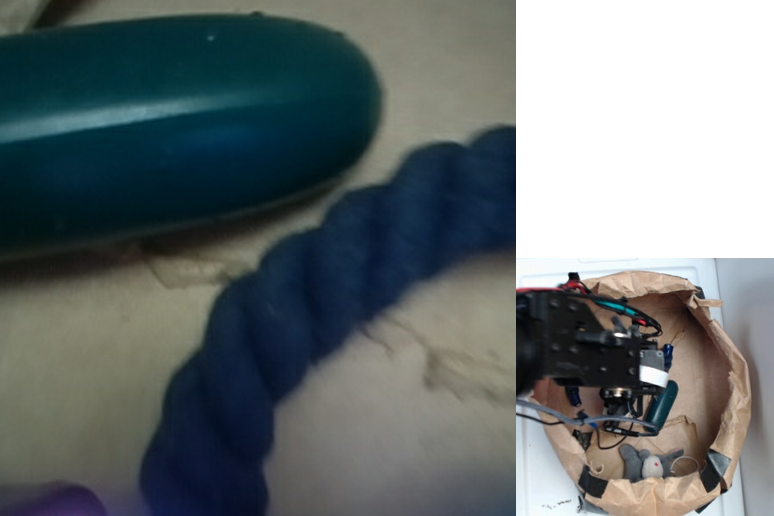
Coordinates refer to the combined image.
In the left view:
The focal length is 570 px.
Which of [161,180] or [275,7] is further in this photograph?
[275,7]

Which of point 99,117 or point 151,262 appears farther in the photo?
point 151,262

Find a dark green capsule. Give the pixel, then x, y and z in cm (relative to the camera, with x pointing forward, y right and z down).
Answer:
(96,132), at (6.5, -1.8, -1.4)

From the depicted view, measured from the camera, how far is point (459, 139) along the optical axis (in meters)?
0.089

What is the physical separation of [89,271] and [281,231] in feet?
0.094

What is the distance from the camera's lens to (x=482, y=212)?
0.072 meters

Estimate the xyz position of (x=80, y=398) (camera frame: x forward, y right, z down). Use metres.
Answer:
(0.082, -0.026, 0.020)

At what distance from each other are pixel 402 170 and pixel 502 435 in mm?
45

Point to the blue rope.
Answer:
[303, 296]

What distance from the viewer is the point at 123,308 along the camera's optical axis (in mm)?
85

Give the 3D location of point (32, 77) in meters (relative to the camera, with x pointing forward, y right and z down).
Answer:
(0.065, -0.025, -0.020)

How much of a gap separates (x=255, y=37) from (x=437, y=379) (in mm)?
55

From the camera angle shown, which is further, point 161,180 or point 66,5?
point 66,5

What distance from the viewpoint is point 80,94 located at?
2.56 inches

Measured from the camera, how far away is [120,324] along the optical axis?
0.084 metres

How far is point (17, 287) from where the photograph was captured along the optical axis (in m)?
0.084

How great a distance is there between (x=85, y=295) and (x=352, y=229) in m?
0.040

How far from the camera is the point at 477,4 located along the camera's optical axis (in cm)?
9.3

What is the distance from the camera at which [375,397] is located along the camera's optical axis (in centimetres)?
8.5
